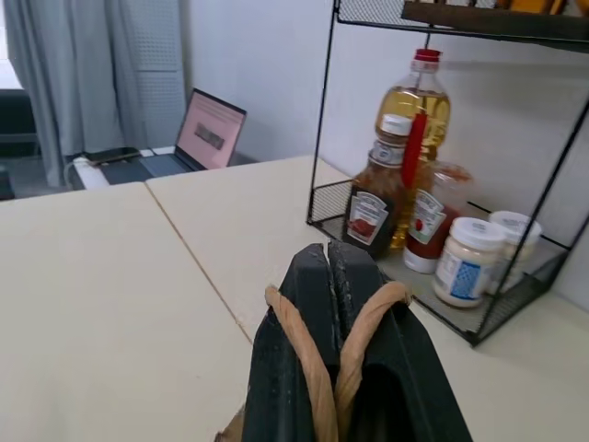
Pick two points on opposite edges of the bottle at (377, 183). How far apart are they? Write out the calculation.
Real span ≈ 7.1 cm
Endpoints: (354, 178), (404, 190)
Span in pixels = sqrt((404 - 354)^2 + (190 - 178)^2) = 51 px
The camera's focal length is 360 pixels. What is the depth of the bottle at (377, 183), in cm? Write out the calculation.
Distance = focal length * real span / span in pixels = 360 * 7.1 / 51 = 50.1 cm
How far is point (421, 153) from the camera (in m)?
0.492
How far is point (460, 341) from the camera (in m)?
0.420
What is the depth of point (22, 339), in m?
0.365
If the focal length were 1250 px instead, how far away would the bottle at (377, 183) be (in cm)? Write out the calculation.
Distance = focal length * real span / span in pixels = 1250 * 7.1 / 51 = 174.0 cm
